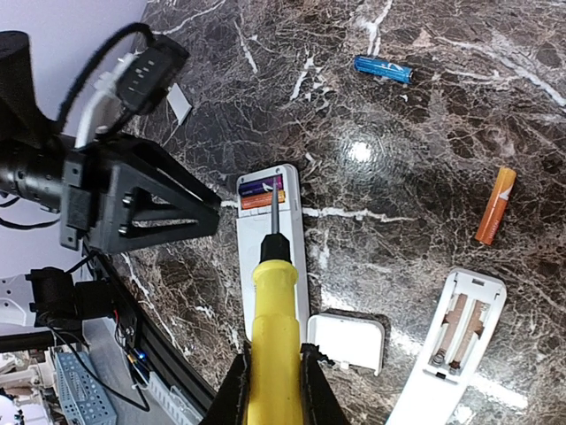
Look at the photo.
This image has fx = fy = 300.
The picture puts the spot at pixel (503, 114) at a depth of 134 millimeters.
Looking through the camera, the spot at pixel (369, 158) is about 190 millimeters away.
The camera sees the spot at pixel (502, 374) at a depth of 127 millimeters.
